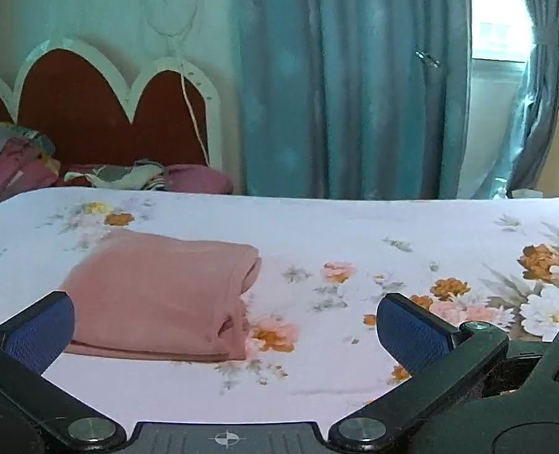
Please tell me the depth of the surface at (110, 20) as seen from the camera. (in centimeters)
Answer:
163.4 cm or so.
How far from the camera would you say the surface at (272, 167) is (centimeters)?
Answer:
Estimated at 167.6 cm.
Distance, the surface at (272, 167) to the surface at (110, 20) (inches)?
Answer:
About 35.4 in.
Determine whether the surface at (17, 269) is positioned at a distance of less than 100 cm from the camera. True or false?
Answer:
true
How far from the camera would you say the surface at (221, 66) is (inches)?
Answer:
Around 64.9 in.
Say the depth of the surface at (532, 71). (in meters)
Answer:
1.378 m.
